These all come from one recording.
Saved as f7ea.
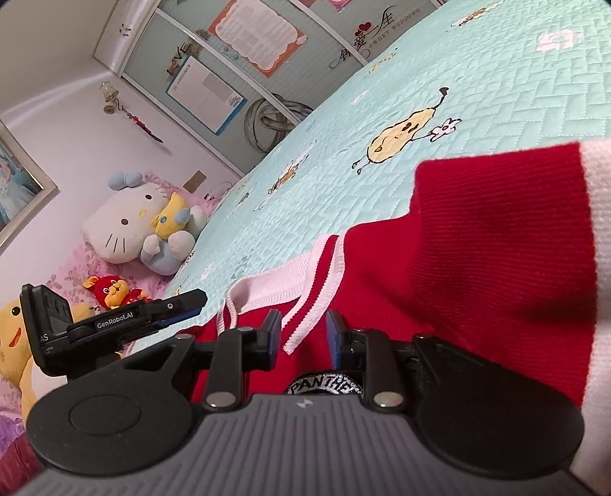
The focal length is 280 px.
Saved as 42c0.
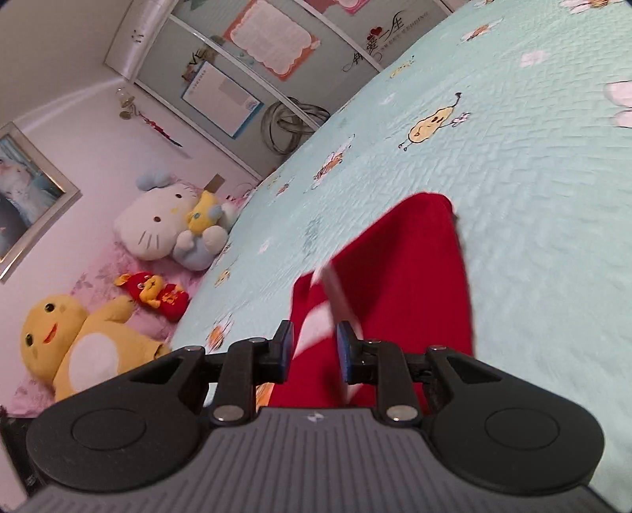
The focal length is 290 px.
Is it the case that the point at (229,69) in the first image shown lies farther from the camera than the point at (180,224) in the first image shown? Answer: Yes.
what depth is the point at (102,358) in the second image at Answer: 0.73 m.
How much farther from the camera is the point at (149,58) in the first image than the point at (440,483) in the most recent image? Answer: 1.67 m.
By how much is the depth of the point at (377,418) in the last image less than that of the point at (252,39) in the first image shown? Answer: 1.53 m.
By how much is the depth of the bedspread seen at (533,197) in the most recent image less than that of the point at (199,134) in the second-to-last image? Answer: 2.01 m.
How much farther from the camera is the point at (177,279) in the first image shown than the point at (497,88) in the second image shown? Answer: 0.67 m.
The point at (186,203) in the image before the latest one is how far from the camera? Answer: 1.21 m.
